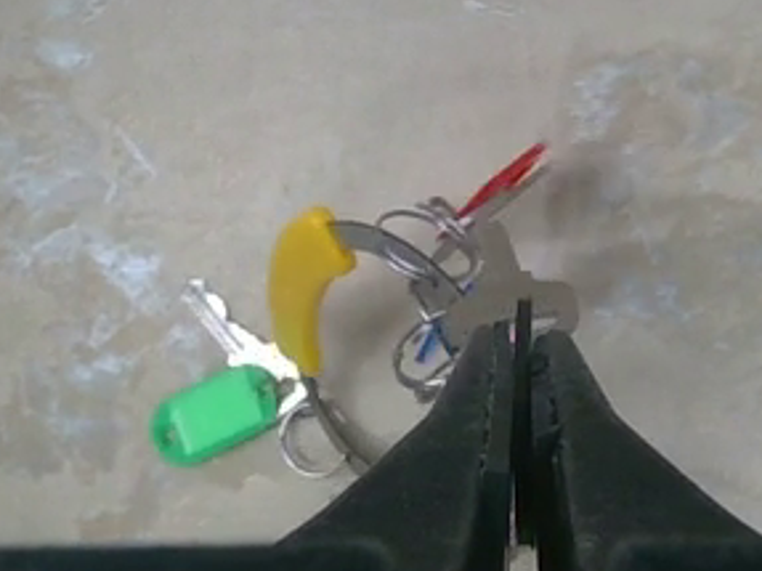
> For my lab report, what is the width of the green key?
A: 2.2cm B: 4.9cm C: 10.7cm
A
